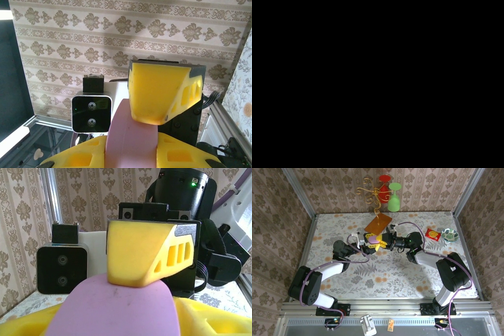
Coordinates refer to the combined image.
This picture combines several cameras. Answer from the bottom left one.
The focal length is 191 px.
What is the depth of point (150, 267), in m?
0.075
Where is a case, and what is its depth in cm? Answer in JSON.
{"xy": [112, 317], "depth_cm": 5.8}
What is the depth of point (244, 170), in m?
0.268
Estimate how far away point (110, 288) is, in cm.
7.4
